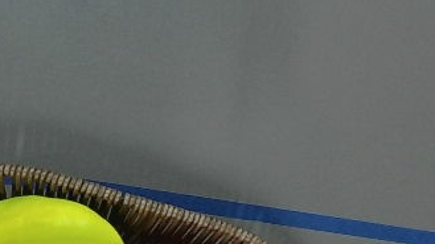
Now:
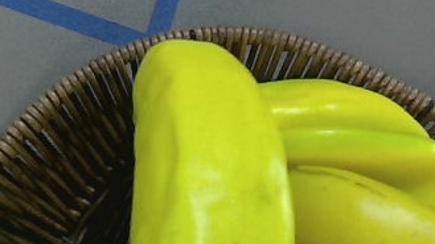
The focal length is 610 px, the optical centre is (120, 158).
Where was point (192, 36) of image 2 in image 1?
out of view
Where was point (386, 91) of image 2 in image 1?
[86, 195]
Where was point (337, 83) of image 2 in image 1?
[44, 198]
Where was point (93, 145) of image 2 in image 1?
out of view
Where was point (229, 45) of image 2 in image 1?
out of view
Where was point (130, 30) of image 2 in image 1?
out of view
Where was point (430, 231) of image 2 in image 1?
out of view
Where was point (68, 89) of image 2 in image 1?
out of view
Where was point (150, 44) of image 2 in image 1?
out of view
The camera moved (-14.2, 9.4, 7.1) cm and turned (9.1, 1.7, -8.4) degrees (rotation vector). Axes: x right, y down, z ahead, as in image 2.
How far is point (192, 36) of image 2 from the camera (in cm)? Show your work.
In image 1: out of view, so can't triangulate
Depth by eye ~ 24.0 cm
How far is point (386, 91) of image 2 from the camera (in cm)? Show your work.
In image 1: (86, 195)
Lens distortion: small
Without the rotation = (86, 195) rotated by (-9.1, -1.7, 8.4) degrees = (55, 287)
Shift in x = 55 - 386 = -331 px
Pixels from centre = 55 - 120 = -65 px
Depth = (focal length * move right - pixels from centre * move ahead) / shift = (610 * (-14.2) - (-65) * 7.1) / (-331) = (-8662 - (-461.5)) / (-331) = -8200.5 / (-331) = 24.8 cm
